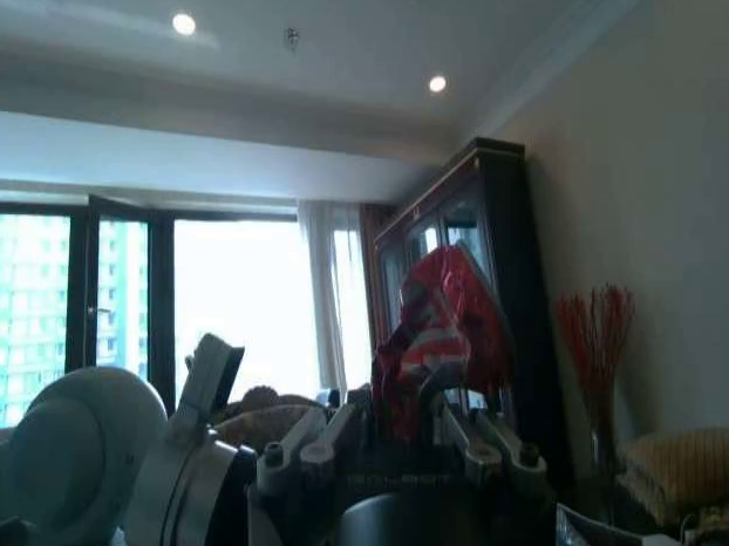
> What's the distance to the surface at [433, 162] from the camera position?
3.22 m
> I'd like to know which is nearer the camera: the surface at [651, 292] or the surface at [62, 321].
the surface at [651, 292]
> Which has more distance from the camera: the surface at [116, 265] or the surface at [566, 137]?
the surface at [116, 265]
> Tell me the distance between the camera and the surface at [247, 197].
3.69 m
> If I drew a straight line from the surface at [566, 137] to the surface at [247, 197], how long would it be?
2.73 m
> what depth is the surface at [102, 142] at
2.49 m
